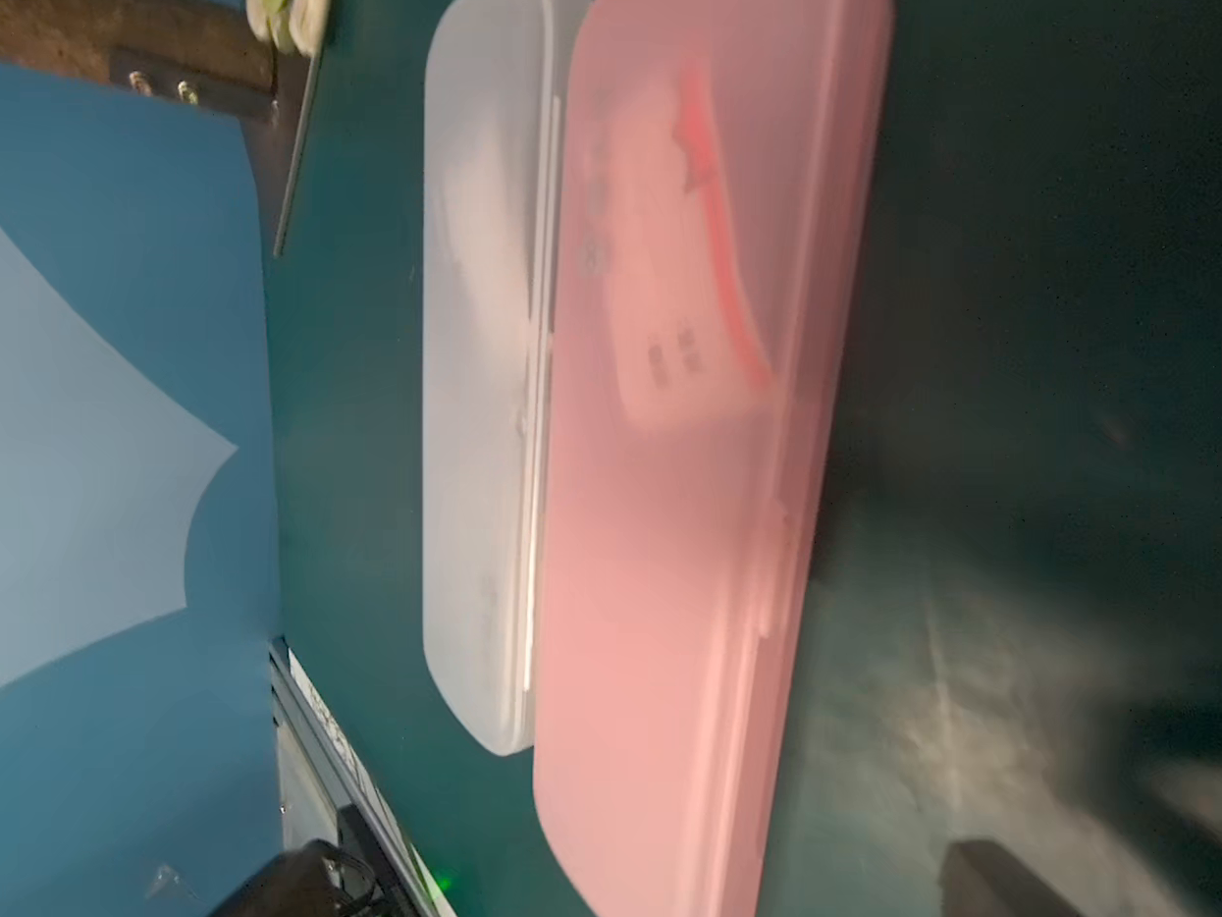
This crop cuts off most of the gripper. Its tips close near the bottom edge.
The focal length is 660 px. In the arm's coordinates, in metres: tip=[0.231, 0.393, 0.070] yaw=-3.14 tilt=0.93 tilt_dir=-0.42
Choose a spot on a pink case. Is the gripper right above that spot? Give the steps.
Pink case: at (730, 59)
Going straight down, the gripper lands at: (863, 777)
Error right in the picture: about -0.024 m
Error up in the picture: about 0.125 m
Picture right, in the arm's axes = (cos(yaw), sin(yaw)) = (cos(-3.14), sin(-3.14)) = (-1.000, -0.002)
Picture up, in the arm's axes = (-sin(yaw), cos(yaw)) = (0.002, -1.000)
Move = error right * picture right + error up * picture up = -0.024 * (-1.000, -0.002) + 0.125 * (0.002, -1.000) = (0.024, -0.125) m
Goal = tip + move = (0.231, 0.393) + (0.024, -0.125) = (0.255, 0.268) m
Length of the move = sqrt(0.024^2 + (-0.125)^2) = 0.127 m
Lined up (within 0.02 m)? 0.127 >= 0.02, so no
